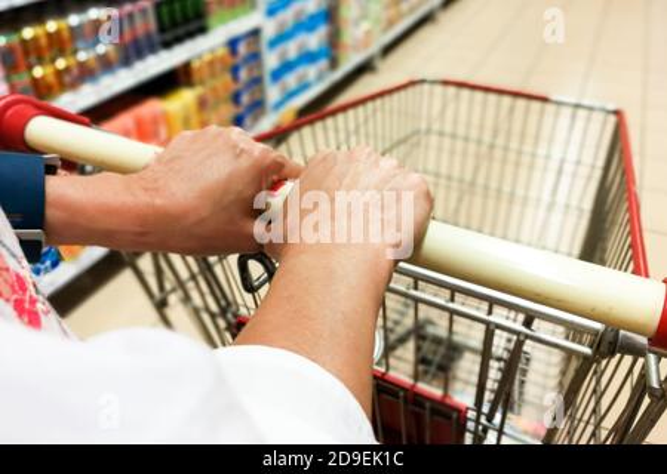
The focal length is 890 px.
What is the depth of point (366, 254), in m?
1.25
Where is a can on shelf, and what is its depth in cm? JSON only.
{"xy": [34, 45], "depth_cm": 260.9}
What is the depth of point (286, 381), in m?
1.14
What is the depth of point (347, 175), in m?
1.33
